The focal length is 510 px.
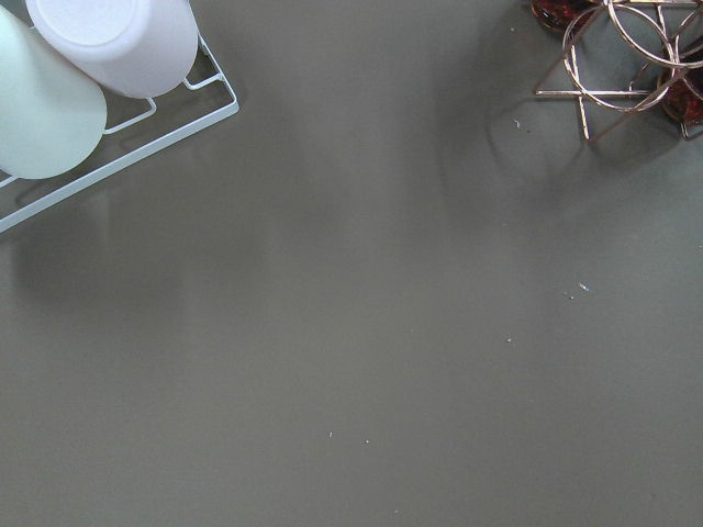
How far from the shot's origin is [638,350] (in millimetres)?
397

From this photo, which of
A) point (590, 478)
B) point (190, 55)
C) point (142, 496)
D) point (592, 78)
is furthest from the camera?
point (592, 78)

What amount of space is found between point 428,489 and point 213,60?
36.2 cm

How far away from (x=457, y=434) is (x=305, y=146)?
249 mm

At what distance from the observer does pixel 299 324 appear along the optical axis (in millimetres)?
380

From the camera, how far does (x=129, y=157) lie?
1.257ft

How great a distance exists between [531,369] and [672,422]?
0.117m

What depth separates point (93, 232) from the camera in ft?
1.248

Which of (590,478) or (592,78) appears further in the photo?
(592,78)

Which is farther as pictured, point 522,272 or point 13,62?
point 522,272

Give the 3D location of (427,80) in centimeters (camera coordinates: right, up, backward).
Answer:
(6.3, 15.4, -42.3)

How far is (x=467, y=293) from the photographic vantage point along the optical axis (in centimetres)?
39.4

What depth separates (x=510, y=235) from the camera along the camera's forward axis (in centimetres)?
40.5

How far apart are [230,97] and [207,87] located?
2.0 cm

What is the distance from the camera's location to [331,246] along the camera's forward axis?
392mm

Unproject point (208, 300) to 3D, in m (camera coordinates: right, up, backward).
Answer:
(-0.106, -0.026, -0.378)

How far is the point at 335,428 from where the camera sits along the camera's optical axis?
369 mm

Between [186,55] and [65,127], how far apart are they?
0.268ft

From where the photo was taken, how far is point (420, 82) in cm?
42.2

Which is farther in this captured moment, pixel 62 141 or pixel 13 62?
pixel 62 141

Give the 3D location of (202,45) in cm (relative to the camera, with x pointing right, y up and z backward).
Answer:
(-11.7, 17.3, -40.0)

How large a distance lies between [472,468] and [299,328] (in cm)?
16.3

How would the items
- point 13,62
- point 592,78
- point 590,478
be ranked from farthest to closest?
point 592,78 > point 590,478 > point 13,62
